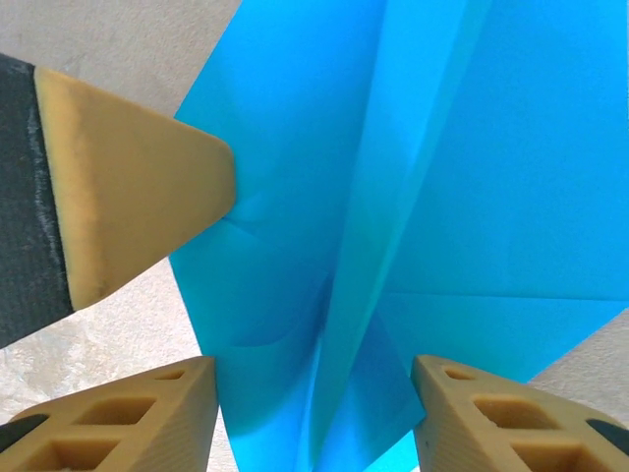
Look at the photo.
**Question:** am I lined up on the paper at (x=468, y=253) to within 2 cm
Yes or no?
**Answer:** No

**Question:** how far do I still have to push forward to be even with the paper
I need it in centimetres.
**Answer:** 1.6

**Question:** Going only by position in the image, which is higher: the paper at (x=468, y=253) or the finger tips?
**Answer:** The paper at (x=468, y=253)

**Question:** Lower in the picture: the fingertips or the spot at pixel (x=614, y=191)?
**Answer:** The fingertips

